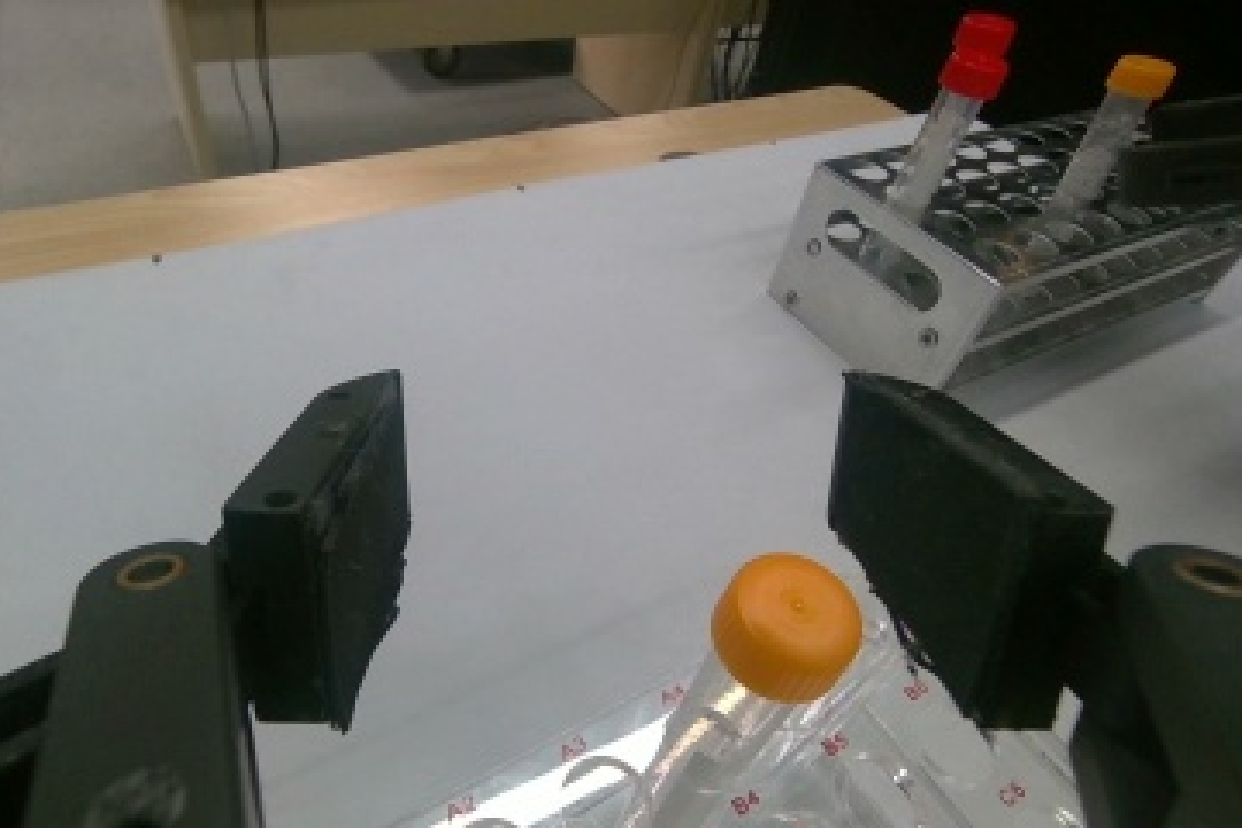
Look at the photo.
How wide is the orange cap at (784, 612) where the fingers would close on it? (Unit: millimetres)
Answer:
It measures about 20 mm.
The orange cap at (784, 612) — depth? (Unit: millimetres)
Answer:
Approximately 114 mm.
